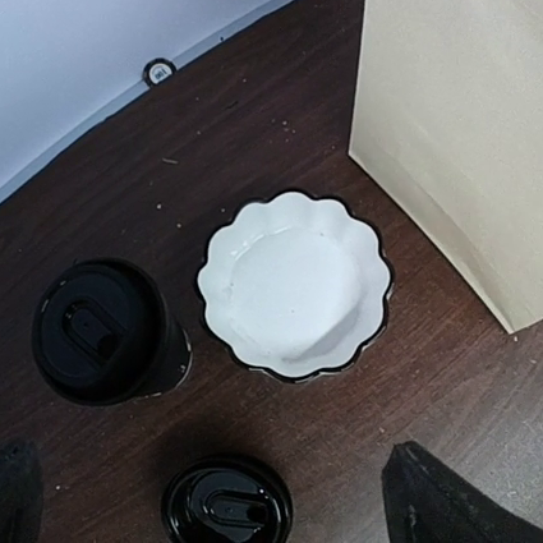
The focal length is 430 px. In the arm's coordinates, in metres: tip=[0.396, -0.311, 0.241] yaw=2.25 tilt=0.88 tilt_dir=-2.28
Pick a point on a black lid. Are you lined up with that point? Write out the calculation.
Black lid: pixel (228, 498)
Going straight down, the gripper lands at: (277, 446)
Error right in the image ≈ -0.033 m
Error up in the image ≈ -0.038 m
Image right, in the arm's axes = (cos(yaw), sin(yaw)) = (cos(2.25), sin(2.25)) = (-0.628, 0.778)
Image up, in the arm's axes = (-sin(yaw), cos(yaw)) = (-0.778, -0.628)
Move = error right × image right + error up × image up = -0.033 × (-0.628, 0.778) + (-0.038) × (-0.778, -0.628) = (0.050, -0.002) m
Target = tip + move = (0.396, -0.311) + (0.050, -0.002) = (0.446, -0.313) m
Length of the move = √(0.050² + (-0.002)²) = 0.050 m
Lined up (within 0.02 m)? 0.050 ≥ 0.02, so no
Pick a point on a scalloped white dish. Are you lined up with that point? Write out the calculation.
Scalloped white dish: pixel (295, 275)
Going straight down, the gripper lands at: (277, 446)
Error right in the image ≈ 0.020 m
Error up in the image ≈ 0.129 m
Image right, in the arm's axes = (cos(yaw), sin(yaw)) = (cos(2.25), sin(2.25)) = (-0.628, 0.778)
Image up, in the arm's axes = (-sin(yaw), cos(yaw)) = (-0.778, -0.628)
Move = error right × image right + error up × image up = 0.020 × (-0.628, 0.778) + 0.129 × (-0.778, -0.628) = (-0.113, -0.065) m
Target = tip + move = (0.396, -0.311) + (-0.113, -0.065) = (0.283, -0.376) m
Length of the move = √((-0.113)² + (-0.065)²) = 0.130 m
Lined up (within 0.02 m)? 0.130 ≥ 0.02, so no
